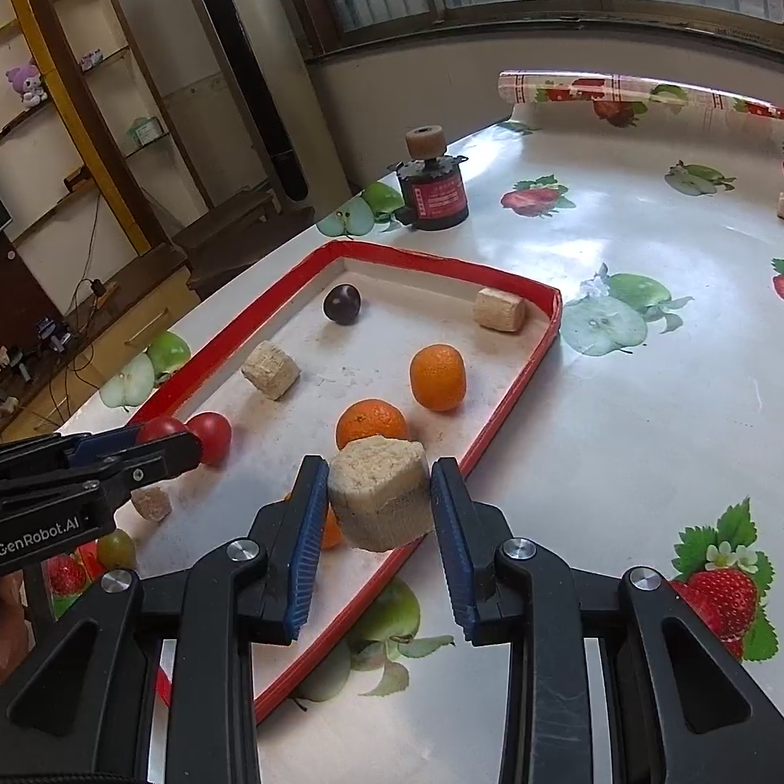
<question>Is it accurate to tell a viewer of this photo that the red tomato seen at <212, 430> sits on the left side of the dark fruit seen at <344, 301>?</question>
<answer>yes</answer>
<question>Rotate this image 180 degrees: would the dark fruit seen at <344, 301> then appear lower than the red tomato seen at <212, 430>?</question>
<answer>yes</answer>
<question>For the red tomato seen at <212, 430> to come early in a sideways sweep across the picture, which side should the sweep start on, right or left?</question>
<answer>left</answer>
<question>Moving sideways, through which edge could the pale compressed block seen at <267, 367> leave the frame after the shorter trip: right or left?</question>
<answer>left</answer>
